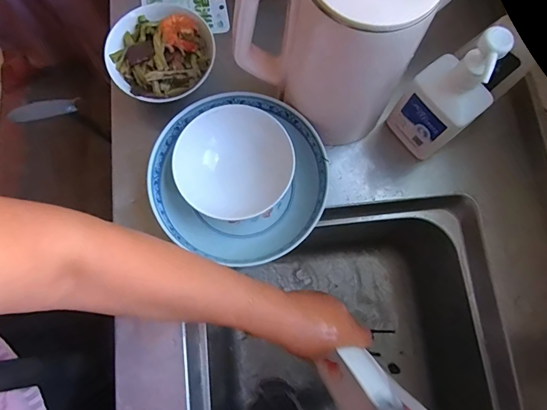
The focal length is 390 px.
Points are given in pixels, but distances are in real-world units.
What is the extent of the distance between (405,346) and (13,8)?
125.9 cm

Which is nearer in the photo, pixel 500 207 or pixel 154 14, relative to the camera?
pixel 154 14

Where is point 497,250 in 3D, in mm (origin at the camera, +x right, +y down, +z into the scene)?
(300, 61, 517)

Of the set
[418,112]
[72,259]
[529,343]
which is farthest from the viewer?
[529,343]

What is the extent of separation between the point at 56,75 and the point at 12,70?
0.515 feet

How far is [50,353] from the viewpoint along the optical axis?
495mm

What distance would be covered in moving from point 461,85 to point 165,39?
1.244 ft

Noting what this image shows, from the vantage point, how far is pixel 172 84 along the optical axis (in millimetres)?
528

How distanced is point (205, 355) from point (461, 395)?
0.47 m

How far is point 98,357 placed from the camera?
523 mm

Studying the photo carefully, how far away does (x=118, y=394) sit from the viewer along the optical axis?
0.48m

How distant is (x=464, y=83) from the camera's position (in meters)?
0.42

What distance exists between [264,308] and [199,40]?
0.38 metres

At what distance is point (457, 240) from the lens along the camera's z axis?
0.55m

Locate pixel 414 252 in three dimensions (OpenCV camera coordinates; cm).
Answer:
(25.6, 8.7, 70.1)

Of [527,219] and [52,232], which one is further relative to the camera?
[527,219]

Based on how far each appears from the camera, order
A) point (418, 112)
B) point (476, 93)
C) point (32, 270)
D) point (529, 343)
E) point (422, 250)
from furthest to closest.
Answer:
point (422, 250) → point (529, 343) → point (418, 112) → point (476, 93) → point (32, 270)

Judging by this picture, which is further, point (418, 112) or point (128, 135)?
point (128, 135)

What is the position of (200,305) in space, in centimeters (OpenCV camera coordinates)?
(-6.6, 9.2, 35.2)

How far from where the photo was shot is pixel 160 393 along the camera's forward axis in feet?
1.59

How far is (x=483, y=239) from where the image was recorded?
0.53 meters

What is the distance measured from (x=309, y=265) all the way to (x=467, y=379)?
0.34 m

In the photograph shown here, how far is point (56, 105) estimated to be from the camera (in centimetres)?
66.0
